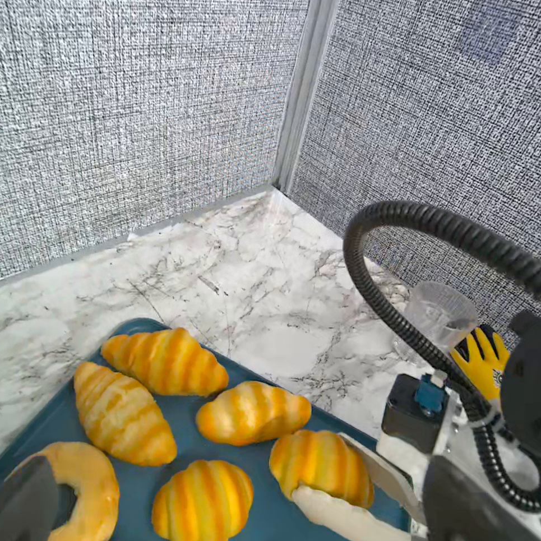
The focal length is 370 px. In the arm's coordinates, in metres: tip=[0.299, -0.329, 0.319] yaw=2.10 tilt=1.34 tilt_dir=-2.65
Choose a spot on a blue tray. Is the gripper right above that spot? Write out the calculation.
Blue tray: pixel (281, 540)
Where the gripper would land: below the image
Error right in the image: about 0.093 m
Error up in the image: about 0.074 m
Image right, in the arm's axes = (cos(yaw), sin(yaw)) = (cos(2.10), sin(2.10)) = (-0.505, 0.863)
Image up, in the arm's axes = (-sin(yaw), cos(yaw)) = (-0.863, -0.505)
Move = error right * image right + error up * image up = 0.093 * (-0.505, 0.863) + 0.074 * (-0.863, -0.505) = (-0.111, 0.043) m
Goal = tip + move = (0.299, -0.329) + (-0.111, 0.043) = (0.188, -0.286) m
Distance to move = sqrt((-0.111)^2 + 0.043^2) = 0.119 m
Lined up (within 0.02 m)? 0.119 >= 0.02, so no
